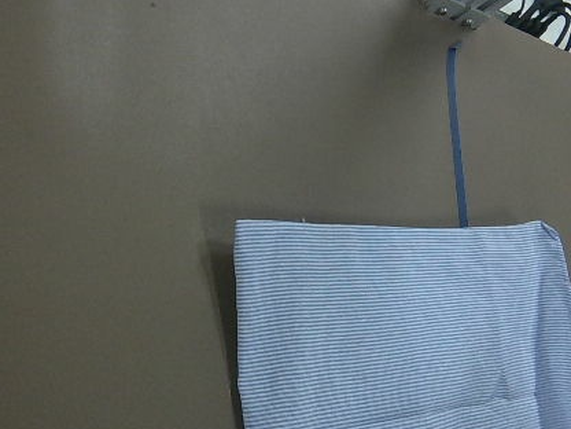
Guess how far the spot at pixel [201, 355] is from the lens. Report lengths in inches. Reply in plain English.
The z-distance from the camera to the spot at pixel [201, 355] is 14.8 in.

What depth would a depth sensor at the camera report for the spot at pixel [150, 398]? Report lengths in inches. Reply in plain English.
In camera coordinates, the spot at pixel [150, 398] has a depth of 13.8 in.

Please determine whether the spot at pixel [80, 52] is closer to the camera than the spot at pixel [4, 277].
No.

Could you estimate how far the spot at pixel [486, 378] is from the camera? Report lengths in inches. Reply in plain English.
As far as I can tell, the spot at pixel [486, 378] is 19.3 in from the camera.

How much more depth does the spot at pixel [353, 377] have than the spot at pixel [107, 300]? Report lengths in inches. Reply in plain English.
The spot at pixel [353, 377] is more remote from the camera than the spot at pixel [107, 300] by 2.7 in.

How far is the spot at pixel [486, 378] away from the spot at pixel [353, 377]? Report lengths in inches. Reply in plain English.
Taking depth into account, the spot at pixel [486, 378] and the spot at pixel [353, 377] are 5.0 in apart.

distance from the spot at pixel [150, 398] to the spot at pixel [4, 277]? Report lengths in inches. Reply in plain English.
The spot at pixel [150, 398] and the spot at pixel [4, 277] are 4.0 in apart.

